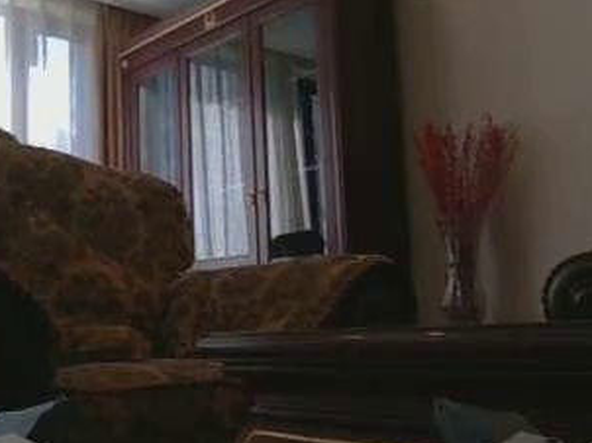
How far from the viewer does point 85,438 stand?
3.540 feet

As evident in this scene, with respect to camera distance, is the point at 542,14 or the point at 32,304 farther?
the point at 542,14

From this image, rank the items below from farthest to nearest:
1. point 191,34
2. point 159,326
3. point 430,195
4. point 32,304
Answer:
1. point 191,34
2. point 430,195
3. point 159,326
4. point 32,304

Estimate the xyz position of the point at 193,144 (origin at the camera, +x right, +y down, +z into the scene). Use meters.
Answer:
(-0.496, -0.370, 3.651)

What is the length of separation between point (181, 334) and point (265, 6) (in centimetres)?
192.5

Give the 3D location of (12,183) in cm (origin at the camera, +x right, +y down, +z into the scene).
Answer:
(-66.4, -9.0, 174.4)

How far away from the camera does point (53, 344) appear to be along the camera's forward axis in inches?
43.53

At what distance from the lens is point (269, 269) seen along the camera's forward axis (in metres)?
1.748

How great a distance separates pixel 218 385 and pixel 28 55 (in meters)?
3.125

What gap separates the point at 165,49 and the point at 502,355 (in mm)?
3475

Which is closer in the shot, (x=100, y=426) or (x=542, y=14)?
(x=100, y=426)

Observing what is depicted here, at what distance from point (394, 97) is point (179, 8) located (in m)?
1.556

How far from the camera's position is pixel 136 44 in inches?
155.64

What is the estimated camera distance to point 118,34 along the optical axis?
13.732 ft

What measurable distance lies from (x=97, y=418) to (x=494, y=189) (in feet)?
6.786

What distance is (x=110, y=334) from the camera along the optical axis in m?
1.602

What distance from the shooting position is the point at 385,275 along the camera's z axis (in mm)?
1667

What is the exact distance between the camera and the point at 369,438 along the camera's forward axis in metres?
0.704

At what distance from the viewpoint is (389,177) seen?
317.2 centimetres

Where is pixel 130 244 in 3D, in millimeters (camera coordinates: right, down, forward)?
(-422, 57, 1922)

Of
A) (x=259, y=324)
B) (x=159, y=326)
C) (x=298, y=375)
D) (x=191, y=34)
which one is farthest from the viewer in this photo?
(x=191, y=34)

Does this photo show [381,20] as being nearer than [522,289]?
No

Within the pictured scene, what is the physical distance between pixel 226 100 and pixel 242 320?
6.673ft
